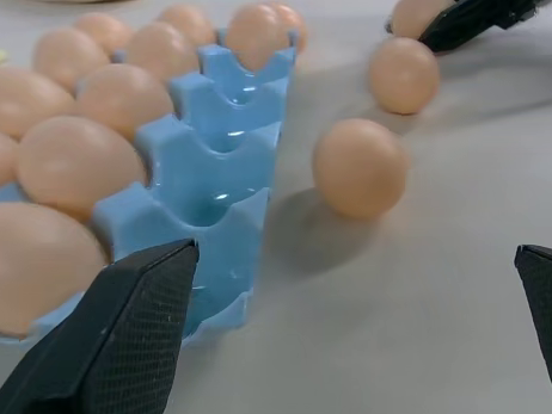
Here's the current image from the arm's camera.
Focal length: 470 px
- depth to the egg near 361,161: 20.0 cm.
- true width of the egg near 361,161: 4.3 cm.
